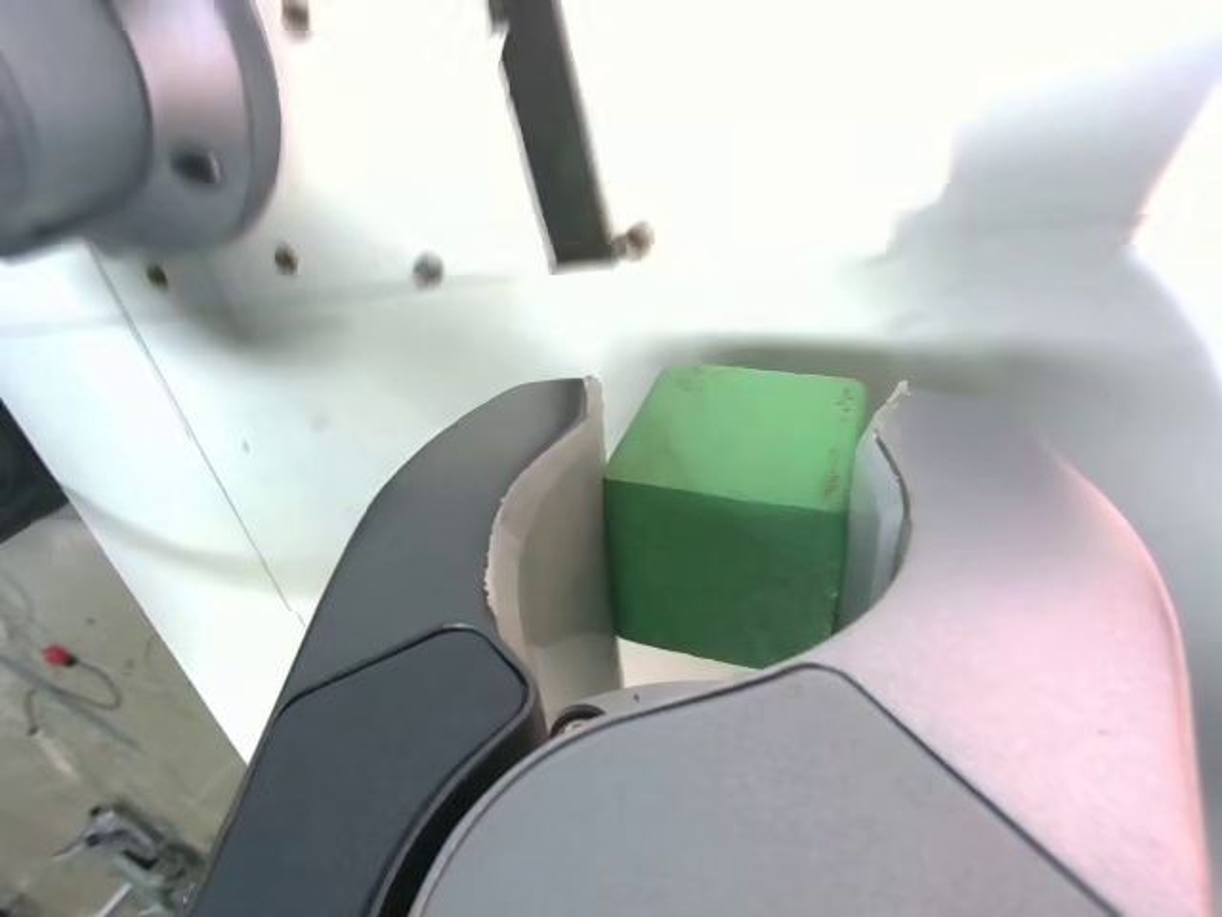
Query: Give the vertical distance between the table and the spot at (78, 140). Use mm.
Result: 43 millimeters
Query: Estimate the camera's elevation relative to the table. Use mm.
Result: 180 millimeters
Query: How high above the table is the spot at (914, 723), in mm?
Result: 138 millimeters
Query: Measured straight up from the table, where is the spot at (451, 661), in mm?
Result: 139 millimeters
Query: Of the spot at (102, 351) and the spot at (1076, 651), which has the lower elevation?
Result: the spot at (102, 351)
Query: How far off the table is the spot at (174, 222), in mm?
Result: 17 millimeters
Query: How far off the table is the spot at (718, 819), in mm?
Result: 149 millimeters
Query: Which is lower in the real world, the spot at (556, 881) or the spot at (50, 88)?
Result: the spot at (50, 88)
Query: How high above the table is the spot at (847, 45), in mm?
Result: 0 millimeters
